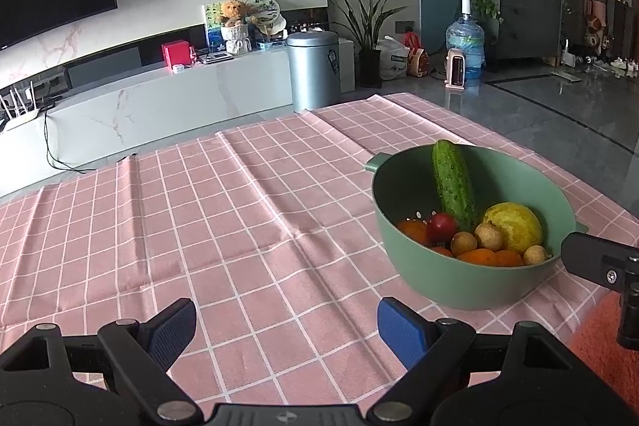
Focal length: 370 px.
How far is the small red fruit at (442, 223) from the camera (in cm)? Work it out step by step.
Real size: about 2.9 cm
Edge pixels: (442, 212), (442, 245)
Size in the image = 245 - 212 = 33 px
Depth = focal length * real size / size in the image = 370 * 2.9 / 33 = 32.5 cm
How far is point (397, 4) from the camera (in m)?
2.130
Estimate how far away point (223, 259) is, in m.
0.379
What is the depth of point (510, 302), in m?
0.265
